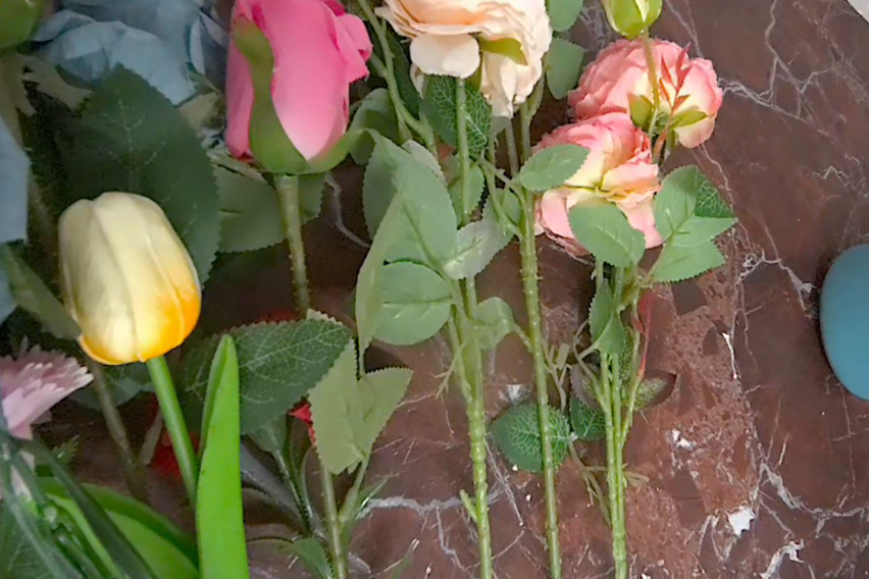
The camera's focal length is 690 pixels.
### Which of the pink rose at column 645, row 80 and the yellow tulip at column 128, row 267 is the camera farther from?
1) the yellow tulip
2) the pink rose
2

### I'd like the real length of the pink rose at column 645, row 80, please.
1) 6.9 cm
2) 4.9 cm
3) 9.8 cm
1

